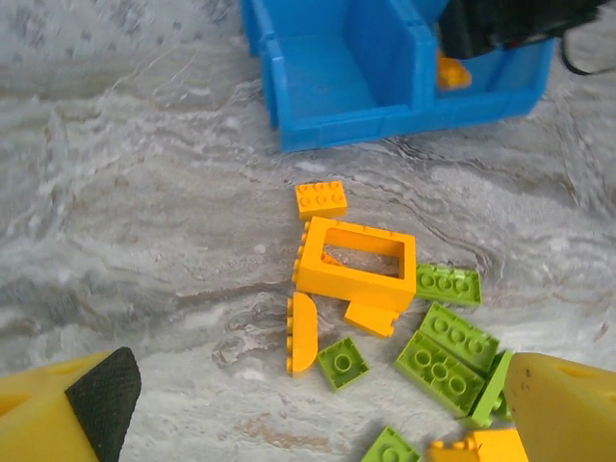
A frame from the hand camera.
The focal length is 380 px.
Which is further off, the point at 353,153 or the legos seen at 351,290?
(a) the point at 353,153
(b) the legos seen at 351,290
a

The point at 514,210 is how far from the camera?
(a) 9.2 inches
(b) 16.0 inches
b

Can you tell how far the point at 486,423 is from the camera?
(a) 1.4 inches
(b) 2.7 inches
(c) 5.4 inches
(d) 10.7 inches
d

So how far away from us is the point at 315,54 in this picture?
(a) 20.2 inches
(b) 9.5 inches
a

does the camera sit more than 8.3 inches from the point at 216,270
(a) No
(b) Yes
b

Estimate the distance between the camera and the point at 204,227.
(a) 8.9 inches
(b) 14.7 inches
(c) 24.1 inches
(d) 39.7 inches
b

Work out how far the point at 437,126 is from the camera's viewpoint.
(a) 16.7 inches
(b) 64.8 inches
(c) 32.9 inches
(d) 127.7 inches
a

